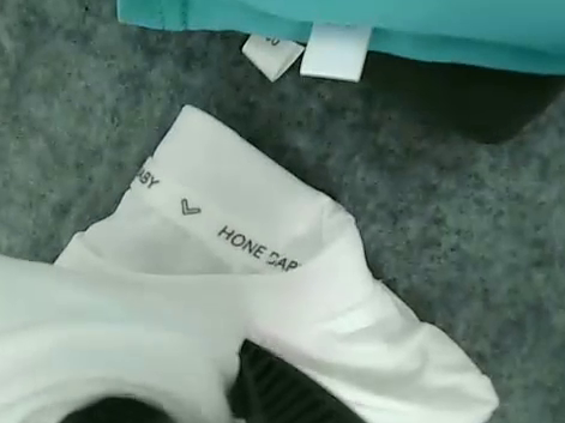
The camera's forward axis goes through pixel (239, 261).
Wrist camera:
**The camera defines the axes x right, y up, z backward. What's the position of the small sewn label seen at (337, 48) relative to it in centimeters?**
(2.2, 4.8, -12.1)

